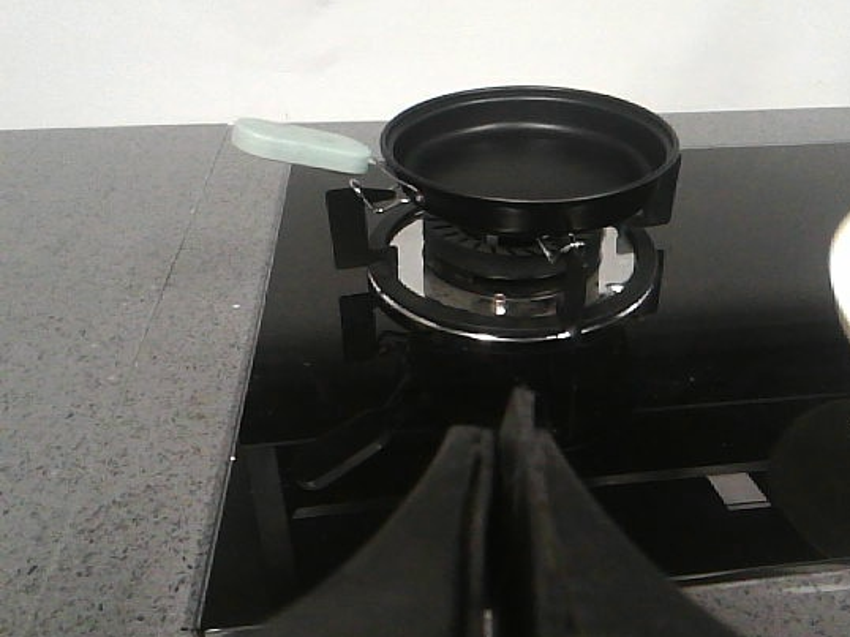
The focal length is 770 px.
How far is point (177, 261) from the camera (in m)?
0.487
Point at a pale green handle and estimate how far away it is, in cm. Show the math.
Pixel: (282, 143)
Edges: (231, 133), (372, 158)
Size in the image = √((372 − 231)² + (158 − 133)²) = 143 px
Physical size ≈ 5.8 cm
Depth = focal length × physical size ÷ size in the image = 770 × 5.8 ÷ 143 = 31.2 cm
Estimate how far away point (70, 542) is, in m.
0.306
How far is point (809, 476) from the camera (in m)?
0.340
